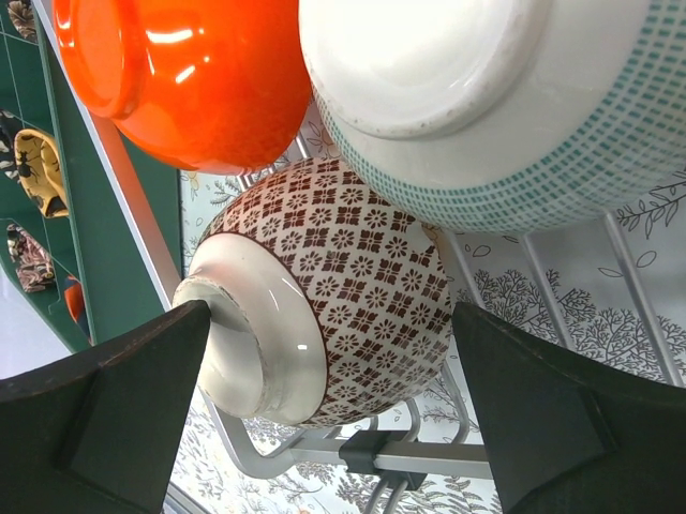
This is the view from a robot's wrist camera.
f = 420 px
A gripper closing on the brown-patterned bowl @ (343, 269) needs an opening of about 3 inches.
The depth at the white bowl @ (504, 107) is 3 inches.
The range from the camera to the brown-patterned bowl @ (343, 269) is 5 inches.
